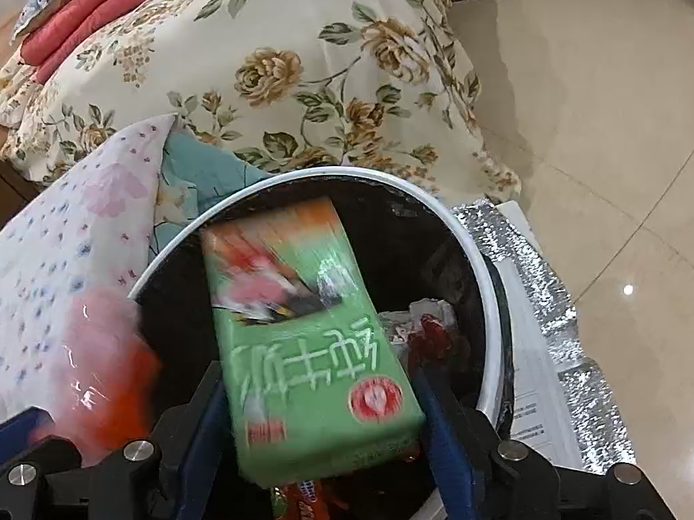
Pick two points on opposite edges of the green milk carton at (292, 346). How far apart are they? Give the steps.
Actual size ~ 4.2 cm
Endpoints: (222, 364), (378, 324)
Size in pixels = sqrt((378 - 222)**2 + (364 - 324)**2) = 161 px
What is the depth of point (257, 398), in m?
0.097
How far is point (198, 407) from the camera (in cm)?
9.2
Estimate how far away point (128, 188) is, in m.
0.301
